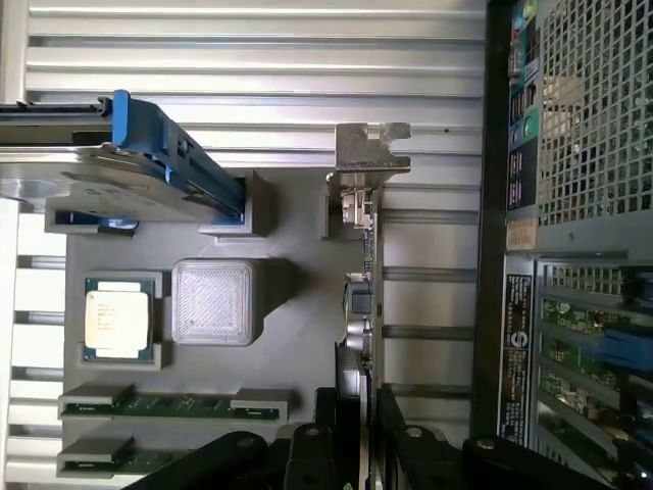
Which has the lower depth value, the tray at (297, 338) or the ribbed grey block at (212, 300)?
the ribbed grey block
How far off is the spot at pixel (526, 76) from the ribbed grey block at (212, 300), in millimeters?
~207 millimeters
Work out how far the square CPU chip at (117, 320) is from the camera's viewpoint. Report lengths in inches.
~9.8 inches
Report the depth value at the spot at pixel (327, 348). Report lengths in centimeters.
~25.8 centimeters
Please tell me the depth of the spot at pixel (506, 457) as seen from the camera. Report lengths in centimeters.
~9.2 centimeters
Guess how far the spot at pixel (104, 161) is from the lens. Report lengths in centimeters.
~12.6 centimeters
